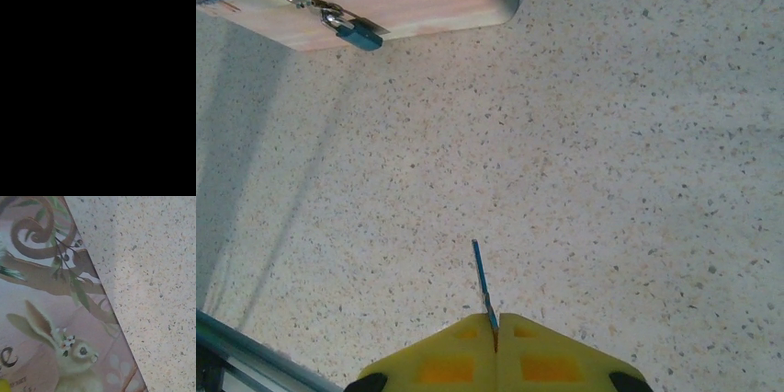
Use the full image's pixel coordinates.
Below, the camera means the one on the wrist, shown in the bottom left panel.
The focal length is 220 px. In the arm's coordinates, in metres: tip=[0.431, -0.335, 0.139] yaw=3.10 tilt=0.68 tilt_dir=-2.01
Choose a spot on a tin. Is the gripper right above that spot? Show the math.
Tin: at (20, 318)
Going straight down, the gripper lands at: (98, 377)
Error right in the picture ≈ -0.045 m
Error up in the picture ≈ 0.033 m
Picture right, in the arm's axes = (cos(yaw), sin(yaw)) = (cos(3.10), sin(3.10)) = (-0.999, 0.042)
Picture up, in the arm's axes = (-sin(yaw), cos(yaw)) = (-0.042, -0.999)
Move = error right · picture right + error up · picture up = -0.045 · (-0.999, 0.042) + 0.033 · (-0.042, -0.999) = (0.044, -0.035) m
New position = tip + move = (0.431, -0.335) + (0.044, -0.035) = (0.475, -0.370) m
Length of the move = √(0.044² + (-0.035)²) = 0.056 m
Lined up (within 0.02 m)? 0.056 ≥ 0.02, so no
